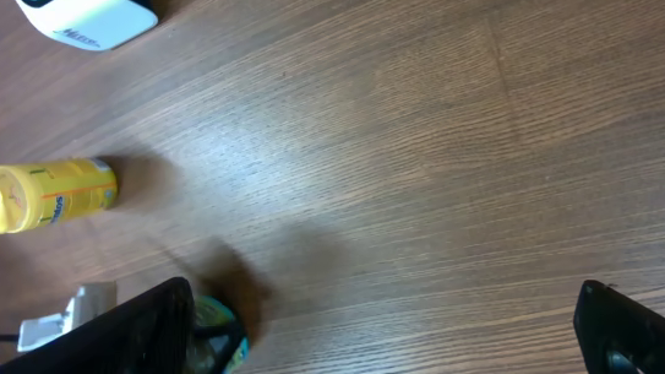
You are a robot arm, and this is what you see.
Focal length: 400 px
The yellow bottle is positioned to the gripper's left.
